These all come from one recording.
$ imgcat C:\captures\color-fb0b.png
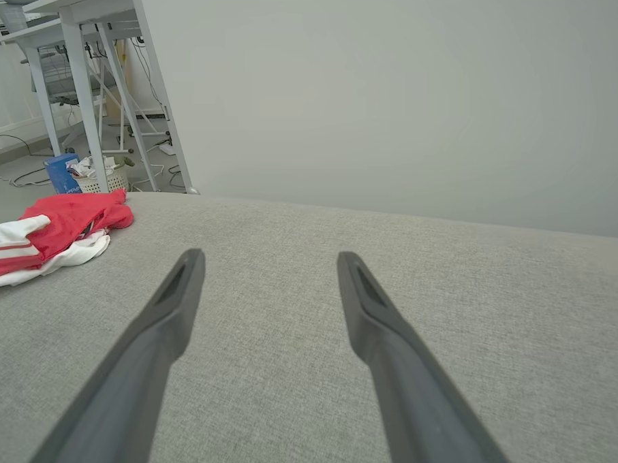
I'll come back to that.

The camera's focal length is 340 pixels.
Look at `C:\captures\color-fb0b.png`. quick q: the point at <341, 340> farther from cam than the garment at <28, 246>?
No.
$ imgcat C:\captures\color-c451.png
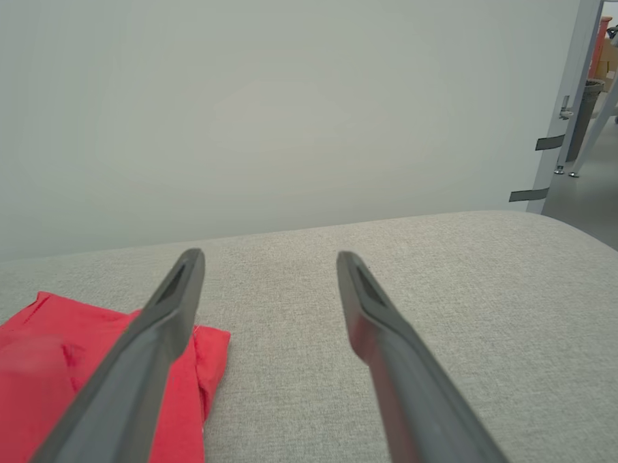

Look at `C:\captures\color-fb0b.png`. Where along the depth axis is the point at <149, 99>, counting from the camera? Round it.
284 centimeters.
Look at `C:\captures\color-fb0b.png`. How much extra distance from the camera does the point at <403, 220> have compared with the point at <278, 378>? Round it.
19 centimeters.
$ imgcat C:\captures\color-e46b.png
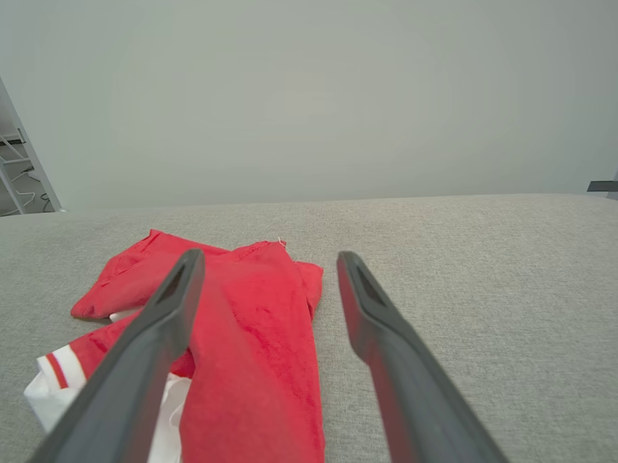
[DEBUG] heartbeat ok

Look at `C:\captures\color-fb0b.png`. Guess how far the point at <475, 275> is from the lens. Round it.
31 centimeters.
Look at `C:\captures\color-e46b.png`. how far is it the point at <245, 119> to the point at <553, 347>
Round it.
55 centimeters.
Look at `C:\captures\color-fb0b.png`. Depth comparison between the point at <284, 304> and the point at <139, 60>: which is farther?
The point at <139, 60>.
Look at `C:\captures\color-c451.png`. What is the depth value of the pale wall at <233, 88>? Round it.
51 centimeters.
